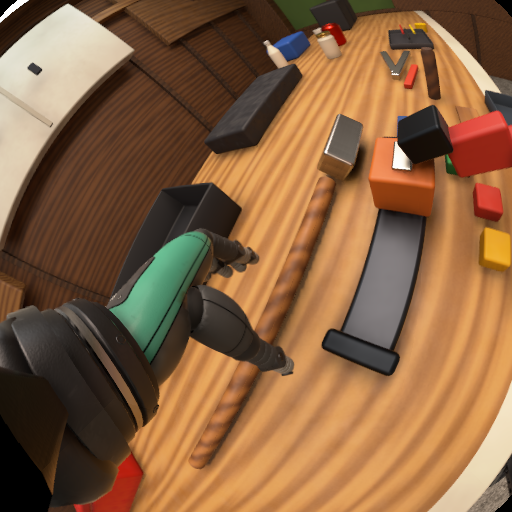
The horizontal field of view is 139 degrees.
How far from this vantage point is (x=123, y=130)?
1.209m

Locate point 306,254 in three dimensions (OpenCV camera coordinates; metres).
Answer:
(0.080, -0.002, 0.326)

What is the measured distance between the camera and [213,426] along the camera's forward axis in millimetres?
275

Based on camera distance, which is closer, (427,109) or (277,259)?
(427,109)

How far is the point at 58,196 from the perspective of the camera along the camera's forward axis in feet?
3.231

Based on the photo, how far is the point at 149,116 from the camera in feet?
4.325

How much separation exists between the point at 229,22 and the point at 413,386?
3.254 metres

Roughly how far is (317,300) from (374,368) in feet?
0.469

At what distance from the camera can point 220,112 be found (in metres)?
1.783

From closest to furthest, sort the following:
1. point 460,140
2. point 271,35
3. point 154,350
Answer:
point 154,350 → point 460,140 → point 271,35

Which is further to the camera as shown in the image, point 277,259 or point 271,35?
point 271,35

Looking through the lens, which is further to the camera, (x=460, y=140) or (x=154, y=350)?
(x=460, y=140)

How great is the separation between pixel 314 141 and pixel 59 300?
1889 mm

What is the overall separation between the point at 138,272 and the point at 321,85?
32.82 inches

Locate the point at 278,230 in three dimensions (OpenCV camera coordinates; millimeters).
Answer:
(44, -50, 413)

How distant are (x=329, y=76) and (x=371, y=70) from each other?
17.1 cm

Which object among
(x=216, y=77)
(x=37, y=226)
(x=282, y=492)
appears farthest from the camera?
(x=216, y=77)

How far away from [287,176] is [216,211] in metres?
0.181

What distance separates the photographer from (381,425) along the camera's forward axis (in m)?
0.178

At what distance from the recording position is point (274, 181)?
47.9cm

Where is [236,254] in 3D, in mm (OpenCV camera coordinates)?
(-16, -1, 175)

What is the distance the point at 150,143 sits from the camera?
1408 millimetres

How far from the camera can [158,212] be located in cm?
62.3
